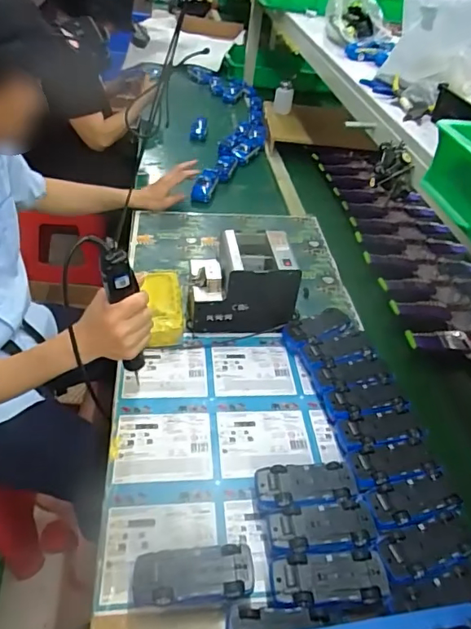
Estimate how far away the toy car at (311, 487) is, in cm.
62.8
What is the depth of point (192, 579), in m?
0.511
